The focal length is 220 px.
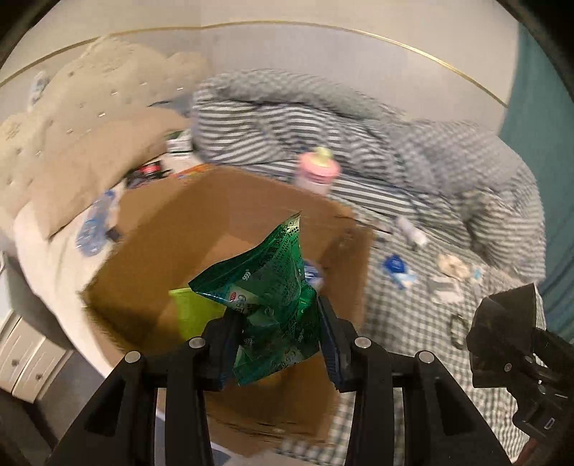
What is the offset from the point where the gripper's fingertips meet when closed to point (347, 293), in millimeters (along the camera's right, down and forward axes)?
(77, 19, 107)

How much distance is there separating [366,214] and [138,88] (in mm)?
1240

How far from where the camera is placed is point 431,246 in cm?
47.2

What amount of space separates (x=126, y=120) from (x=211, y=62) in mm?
1040

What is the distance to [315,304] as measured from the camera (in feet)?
0.37

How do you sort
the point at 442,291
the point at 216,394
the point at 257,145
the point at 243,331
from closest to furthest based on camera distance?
the point at 243,331 < the point at 216,394 < the point at 442,291 < the point at 257,145

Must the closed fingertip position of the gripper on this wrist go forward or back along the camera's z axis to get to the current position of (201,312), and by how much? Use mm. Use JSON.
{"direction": "forward", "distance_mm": 143}

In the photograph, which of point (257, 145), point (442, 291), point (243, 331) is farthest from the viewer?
point (257, 145)

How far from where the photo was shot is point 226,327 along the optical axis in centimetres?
9.0

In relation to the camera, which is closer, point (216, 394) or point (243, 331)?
point (243, 331)

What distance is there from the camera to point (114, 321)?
19.9 cm

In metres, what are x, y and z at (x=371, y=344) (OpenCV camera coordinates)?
(0.036, 0.038, 0.074)

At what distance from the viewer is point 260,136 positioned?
1.716ft

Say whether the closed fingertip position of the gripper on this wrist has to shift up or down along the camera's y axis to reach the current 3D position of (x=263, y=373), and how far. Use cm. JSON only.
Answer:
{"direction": "down", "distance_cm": 3.8}

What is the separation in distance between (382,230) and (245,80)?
0.47 metres

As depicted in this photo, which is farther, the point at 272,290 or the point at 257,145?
the point at 257,145

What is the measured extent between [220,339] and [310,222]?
26.9 cm

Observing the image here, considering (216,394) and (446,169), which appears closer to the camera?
(216,394)

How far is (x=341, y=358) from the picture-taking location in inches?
2.78

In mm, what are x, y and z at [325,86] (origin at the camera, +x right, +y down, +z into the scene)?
(118, -406, 448)

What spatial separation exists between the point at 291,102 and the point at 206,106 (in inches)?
8.22

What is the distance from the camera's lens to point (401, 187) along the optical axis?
478 millimetres

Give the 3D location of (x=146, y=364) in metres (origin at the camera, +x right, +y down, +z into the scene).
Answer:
(-0.051, 0.045, 0.064)

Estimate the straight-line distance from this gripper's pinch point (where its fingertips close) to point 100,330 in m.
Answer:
0.16

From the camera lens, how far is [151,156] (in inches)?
23.31

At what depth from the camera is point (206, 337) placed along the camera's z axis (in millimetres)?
82
